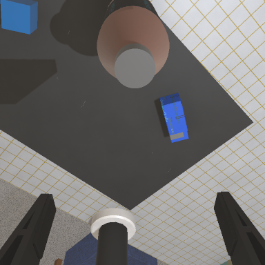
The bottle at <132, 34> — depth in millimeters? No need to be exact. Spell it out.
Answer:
two hundred six millimetres
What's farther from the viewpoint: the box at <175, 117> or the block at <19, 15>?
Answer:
the box
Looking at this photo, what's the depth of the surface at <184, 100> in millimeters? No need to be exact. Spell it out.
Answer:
three hundred ninety-six millimetres
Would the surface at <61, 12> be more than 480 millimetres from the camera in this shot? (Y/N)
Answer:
N
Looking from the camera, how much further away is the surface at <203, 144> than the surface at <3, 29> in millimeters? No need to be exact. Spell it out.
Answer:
one hundred six millimetres
